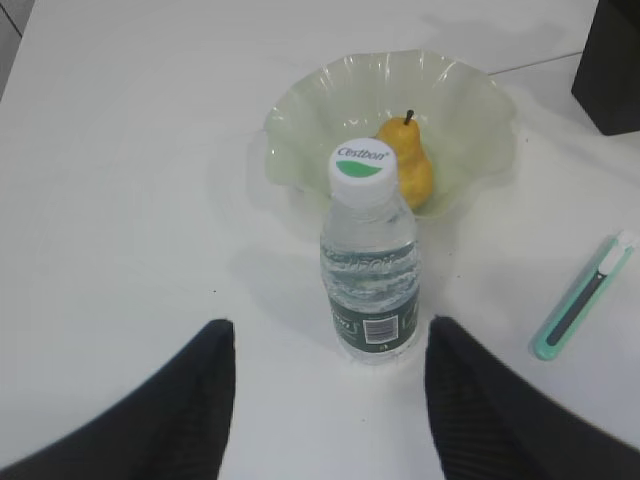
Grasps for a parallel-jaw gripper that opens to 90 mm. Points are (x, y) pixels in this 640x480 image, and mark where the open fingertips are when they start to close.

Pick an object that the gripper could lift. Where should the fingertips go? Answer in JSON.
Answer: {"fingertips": [[310, 219], [422, 209]]}

